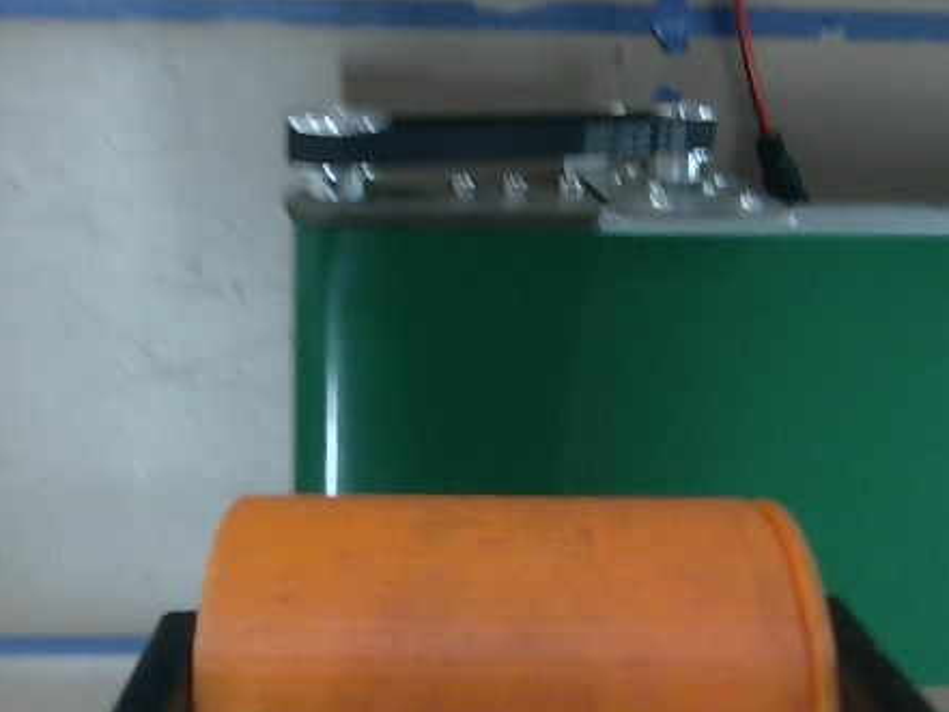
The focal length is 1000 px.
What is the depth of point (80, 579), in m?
0.351
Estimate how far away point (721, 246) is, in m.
0.246
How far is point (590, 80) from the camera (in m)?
0.295
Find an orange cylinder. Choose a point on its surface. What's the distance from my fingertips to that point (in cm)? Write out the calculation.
Where the fingertips would meet: pixel (492, 632), depth ≈ 16.0 cm
Orange cylinder: pixel (521, 642), depth ≈ 12.0 cm
Forward = object depth - fingertip depth = 12.0 - 16.0 = -4.0 cm
Right of the fingertips ≈ 0.0 cm
Down from the fingertips ≈ -1.3 cm
Straight-line distance = √(forward² + right² + down²) = √((-4.0)² + 0.0² + (-1.3)²) = 4.2 cm
